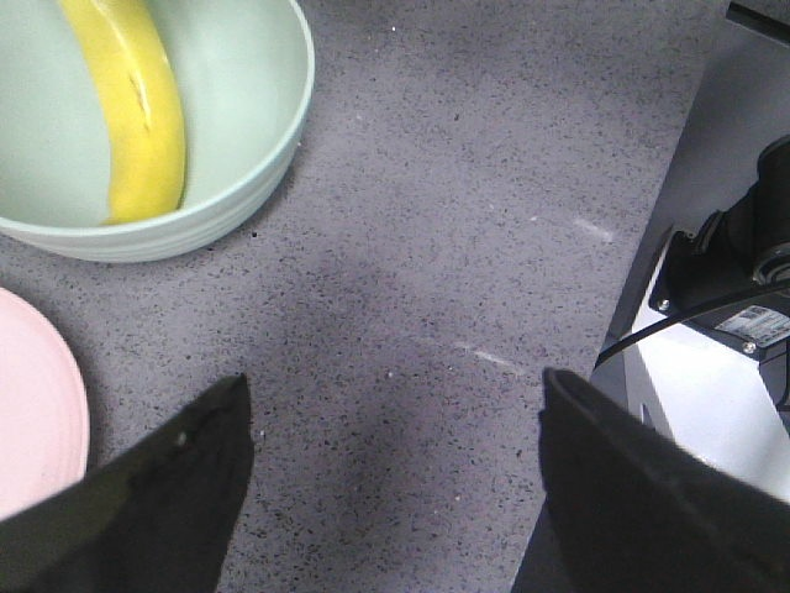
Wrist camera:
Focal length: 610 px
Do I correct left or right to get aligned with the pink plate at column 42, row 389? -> That's left.
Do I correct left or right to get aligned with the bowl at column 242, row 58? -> That's left.
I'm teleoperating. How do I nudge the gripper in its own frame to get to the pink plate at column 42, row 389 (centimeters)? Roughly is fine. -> The gripper should go 17 centimeters left, 9 centimeters down and 17 centimeters forward.
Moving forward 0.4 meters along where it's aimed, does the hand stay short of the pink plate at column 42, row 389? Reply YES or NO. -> NO.
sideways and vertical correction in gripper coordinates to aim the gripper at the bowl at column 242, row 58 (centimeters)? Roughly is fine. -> The in-plane displacement from the gripper axis to the bowl at column 242, row 58 amounts to 9 centimeters left and 6 centimeters up.
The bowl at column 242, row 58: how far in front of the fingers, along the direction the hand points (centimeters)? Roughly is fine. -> Approximately 30 centimeters.
